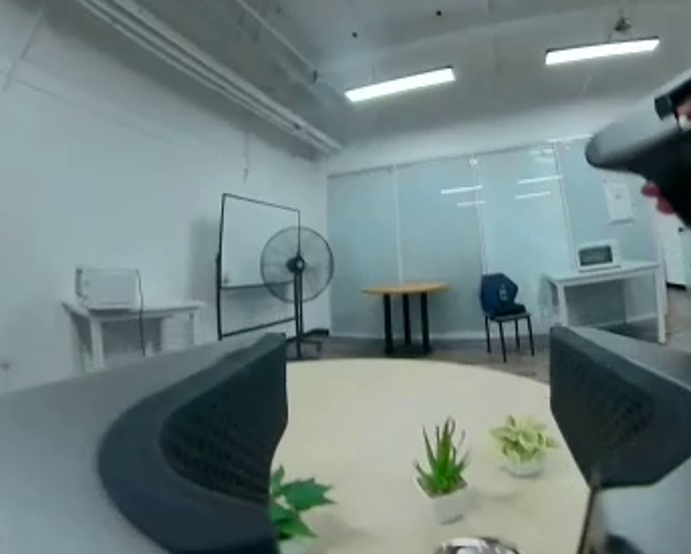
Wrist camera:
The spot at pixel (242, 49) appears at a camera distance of 271.4 centimetres.
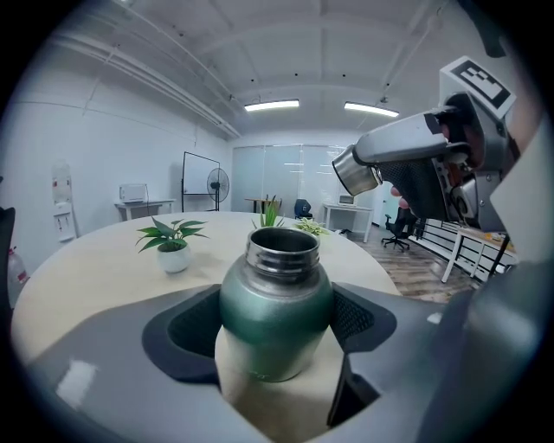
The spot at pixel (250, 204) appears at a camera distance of 392.2 centimetres.
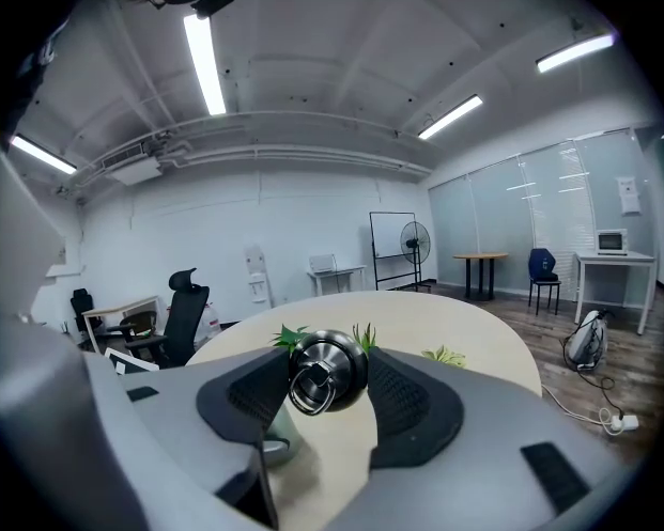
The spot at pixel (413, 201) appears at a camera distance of 352.6 centimetres.
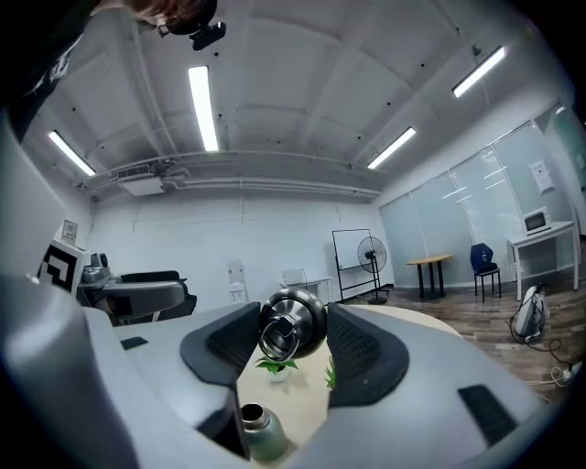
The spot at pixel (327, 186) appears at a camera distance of 292.4 centimetres.
